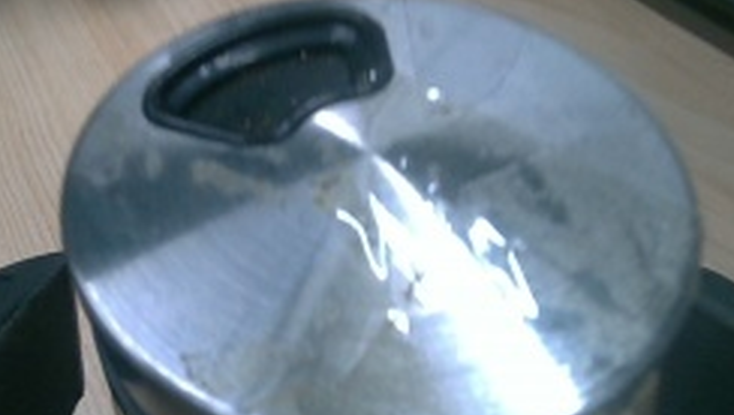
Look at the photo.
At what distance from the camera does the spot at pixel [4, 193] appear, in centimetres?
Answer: About 17.1 centimetres from the camera.
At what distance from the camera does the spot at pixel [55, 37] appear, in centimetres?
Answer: Roughly 22.0 centimetres.
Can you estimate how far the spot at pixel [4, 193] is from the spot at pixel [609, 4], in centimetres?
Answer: approx 21.8 centimetres
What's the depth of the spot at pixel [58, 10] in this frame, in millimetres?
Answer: 232 millimetres from the camera.
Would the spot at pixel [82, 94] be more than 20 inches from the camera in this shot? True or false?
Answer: False.
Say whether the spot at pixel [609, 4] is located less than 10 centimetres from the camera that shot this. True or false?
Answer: False.
